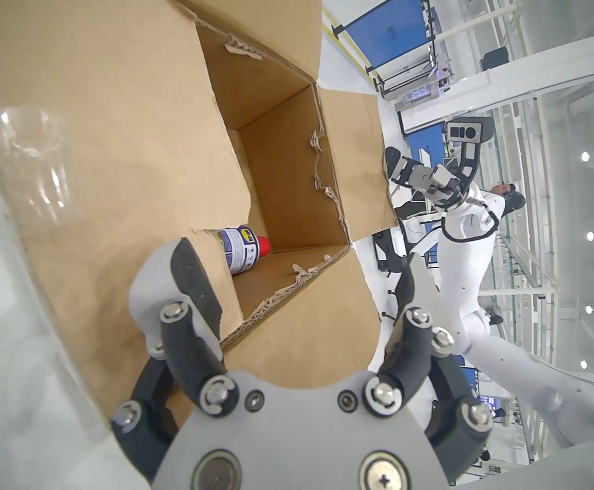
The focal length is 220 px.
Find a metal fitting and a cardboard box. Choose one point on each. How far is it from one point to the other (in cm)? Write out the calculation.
Metal fitting: at (384, 398), depth: about 5.6 cm
Cardboard box: at (192, 101), depth: about 13.7 cm
Difference across the image: about 16.1 cm
Depth difference = 13.7 - 5.6 = 8.1 cm
Distance = sqrt(difference across the image^2 + depth difference^2) = sqrt(16.1^2 + 8.1^2) = 18.0 cm
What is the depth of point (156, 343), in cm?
7.9
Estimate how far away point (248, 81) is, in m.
0.24
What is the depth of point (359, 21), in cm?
246.2
